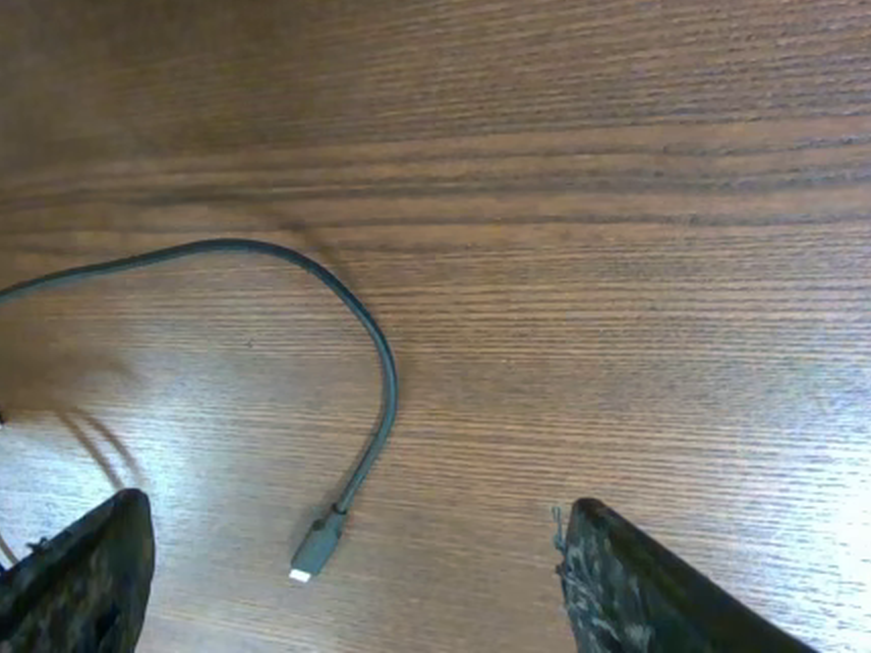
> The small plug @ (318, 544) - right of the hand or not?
No.
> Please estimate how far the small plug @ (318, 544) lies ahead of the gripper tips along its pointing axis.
Approx. 4.9in.
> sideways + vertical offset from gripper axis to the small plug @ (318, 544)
Left: 0.8in, down: 5.2in.
